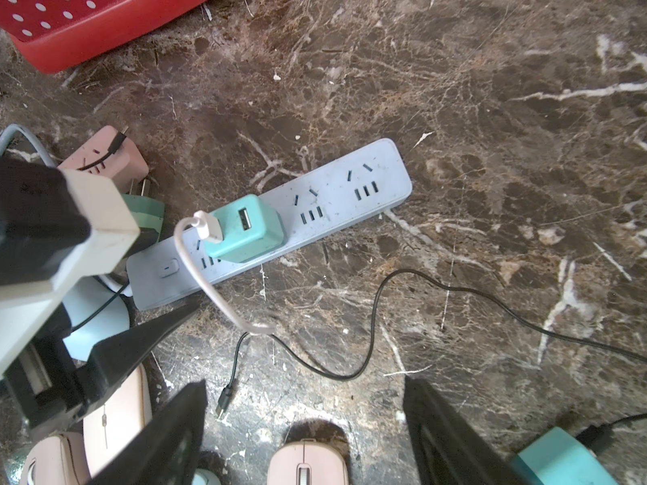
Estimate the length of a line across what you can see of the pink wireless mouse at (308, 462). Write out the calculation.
Physical span: about 5.3 cm
Edges: (270, 462), (344, 462)
Span in the image = 344 - 270 = 74 px
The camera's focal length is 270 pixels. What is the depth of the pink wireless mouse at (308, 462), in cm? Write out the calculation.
Distance from the camera = focal length * physical span / span in the image = 270 * 5.3 / 74 = 19.3 cm
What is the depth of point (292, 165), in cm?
23.5
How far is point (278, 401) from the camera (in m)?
0.22
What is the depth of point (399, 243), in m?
0.21
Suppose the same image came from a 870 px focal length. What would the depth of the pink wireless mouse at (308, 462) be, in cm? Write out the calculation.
Distance from the camera = focal length * physical span / span in the image = 870 * 5.3 / 74 = 62.3 cm
